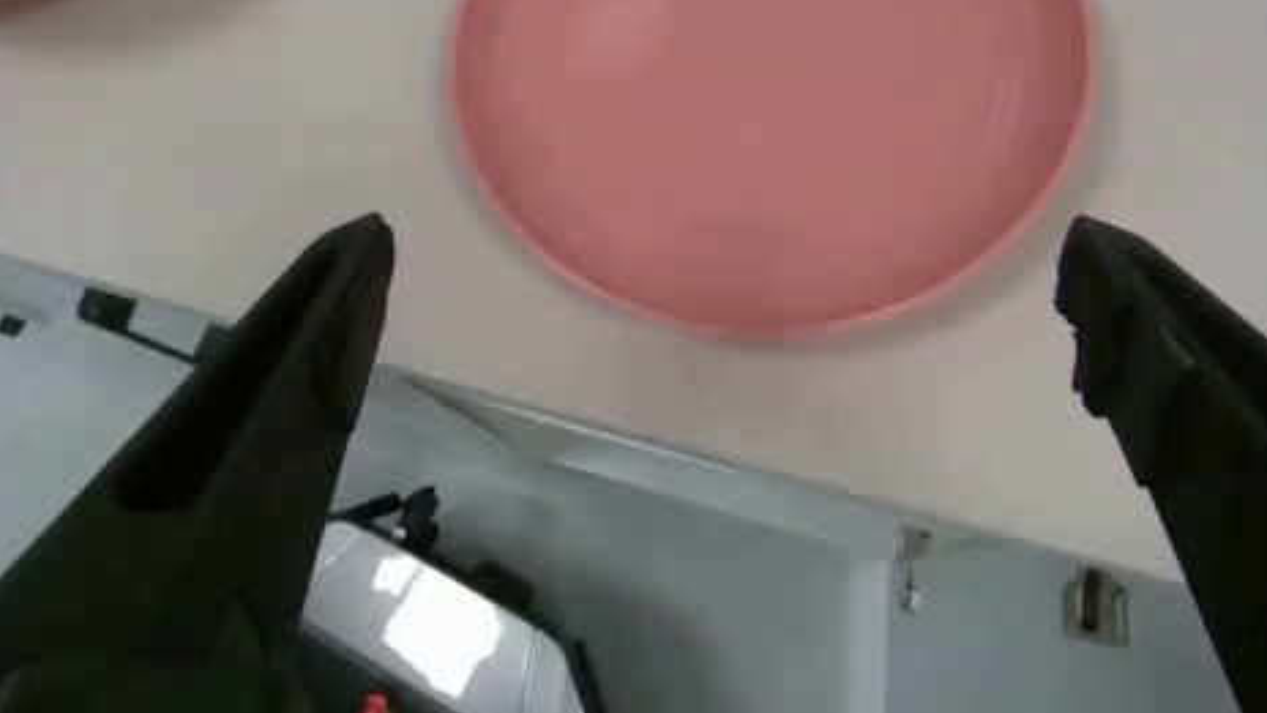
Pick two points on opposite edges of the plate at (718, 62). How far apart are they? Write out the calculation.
Actual size ≈ 16.8 cm
Edges: (454, 62), (1093, 62)
Size in pixels = 1093 - 454 = 639 px
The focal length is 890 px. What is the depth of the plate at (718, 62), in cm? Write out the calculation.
Depth = focal length * actual size / size in pixels = 890 * 16.8 / 639 = 23.4 cm
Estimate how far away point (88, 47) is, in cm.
28.4
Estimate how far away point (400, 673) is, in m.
0.776
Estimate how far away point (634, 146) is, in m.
0.253
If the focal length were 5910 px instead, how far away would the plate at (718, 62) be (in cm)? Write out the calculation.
Depth = focal length * actual size / size in pixels = 5910 * 16.8 / 639 = 155.4 cm
